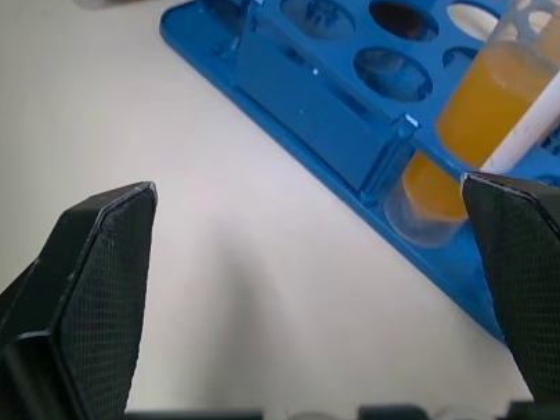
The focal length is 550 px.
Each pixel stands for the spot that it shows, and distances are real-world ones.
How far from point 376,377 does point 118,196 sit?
0.358ft

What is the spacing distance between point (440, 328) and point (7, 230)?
0.456 feet

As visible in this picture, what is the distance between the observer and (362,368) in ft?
0.545

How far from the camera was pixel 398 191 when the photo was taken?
0.191 m

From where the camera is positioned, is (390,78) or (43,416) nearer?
(43,416)

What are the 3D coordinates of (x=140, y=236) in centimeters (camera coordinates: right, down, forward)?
(-2.4, 0.5, 9.4)

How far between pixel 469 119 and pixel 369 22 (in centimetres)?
6.1

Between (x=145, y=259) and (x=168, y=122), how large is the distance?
11.5cm

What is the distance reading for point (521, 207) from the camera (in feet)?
0.266

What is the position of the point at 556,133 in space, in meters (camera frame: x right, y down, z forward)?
(0.100, -0.028, 0.199)

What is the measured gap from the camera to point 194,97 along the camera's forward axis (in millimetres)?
213

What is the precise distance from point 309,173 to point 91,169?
0.257ft

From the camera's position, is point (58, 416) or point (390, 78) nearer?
point (58, 416)

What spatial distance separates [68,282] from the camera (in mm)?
65

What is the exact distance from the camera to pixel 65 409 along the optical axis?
6.5 centimetres

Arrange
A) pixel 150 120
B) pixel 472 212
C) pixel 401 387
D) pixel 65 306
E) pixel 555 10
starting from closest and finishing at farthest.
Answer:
pixel 65 306, pixel 472 212, pixel 555 10, pixel 401 387, pixel 150 120

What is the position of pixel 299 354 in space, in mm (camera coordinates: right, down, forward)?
(6, 43, 163)

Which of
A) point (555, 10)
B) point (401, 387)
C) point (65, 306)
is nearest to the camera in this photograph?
point (65, 306)

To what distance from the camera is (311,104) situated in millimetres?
190

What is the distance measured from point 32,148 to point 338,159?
10.4 centimetres

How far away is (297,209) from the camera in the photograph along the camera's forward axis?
0.640 feet

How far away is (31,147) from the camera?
17.8 cm
